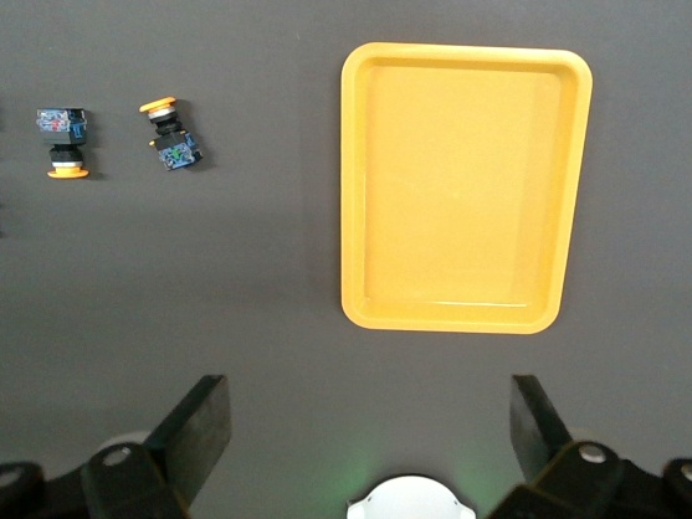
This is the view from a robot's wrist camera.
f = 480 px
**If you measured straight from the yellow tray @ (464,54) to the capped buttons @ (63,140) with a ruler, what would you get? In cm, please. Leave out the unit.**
45.4

